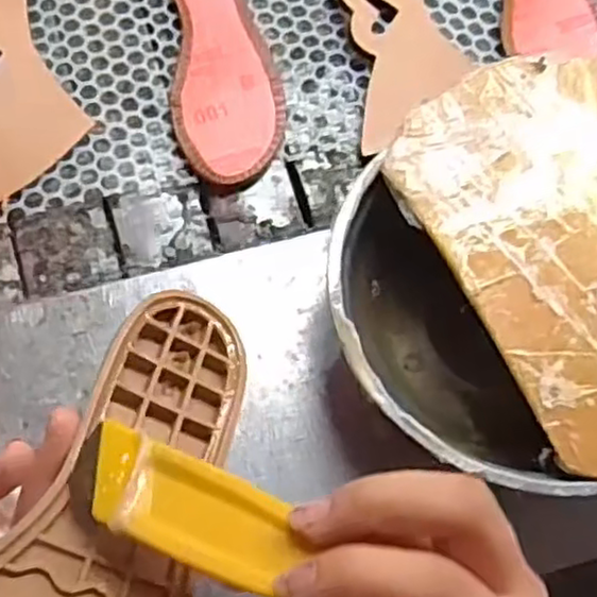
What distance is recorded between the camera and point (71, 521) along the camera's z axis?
9.14 inches

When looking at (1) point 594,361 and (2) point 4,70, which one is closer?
(1) point 594,361

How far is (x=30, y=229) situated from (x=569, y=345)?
33.7 centimetres

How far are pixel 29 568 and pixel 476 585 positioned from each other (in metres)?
0.136

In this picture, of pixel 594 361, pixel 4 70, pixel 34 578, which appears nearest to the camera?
pixel 34 578

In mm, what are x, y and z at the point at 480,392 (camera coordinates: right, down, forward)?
(105, 58, 440)

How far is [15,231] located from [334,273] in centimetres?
22.4

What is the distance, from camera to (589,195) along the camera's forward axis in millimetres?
425

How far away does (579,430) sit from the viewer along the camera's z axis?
37.4cm

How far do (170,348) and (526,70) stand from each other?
28.4 cm

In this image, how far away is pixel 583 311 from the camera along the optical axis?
39.8cm

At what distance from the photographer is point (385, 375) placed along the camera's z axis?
0.435 m

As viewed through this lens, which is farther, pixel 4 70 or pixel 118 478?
pixel 4 70

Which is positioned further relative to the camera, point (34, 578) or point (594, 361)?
point (594, 361)

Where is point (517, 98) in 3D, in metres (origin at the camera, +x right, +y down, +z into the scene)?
(0.122, -0.111, 0.442)

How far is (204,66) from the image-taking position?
1.748ft

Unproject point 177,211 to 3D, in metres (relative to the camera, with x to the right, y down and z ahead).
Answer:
(-0.084, -0.057, 0.500)

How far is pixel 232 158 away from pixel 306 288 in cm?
11.4

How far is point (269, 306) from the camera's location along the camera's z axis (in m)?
0.452

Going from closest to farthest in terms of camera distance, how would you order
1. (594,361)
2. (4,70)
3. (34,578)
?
(34,578), (594,361), (4,70)

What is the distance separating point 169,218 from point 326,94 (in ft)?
0.491

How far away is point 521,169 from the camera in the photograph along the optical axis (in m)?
0.427

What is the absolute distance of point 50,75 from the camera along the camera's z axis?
20.10 inches
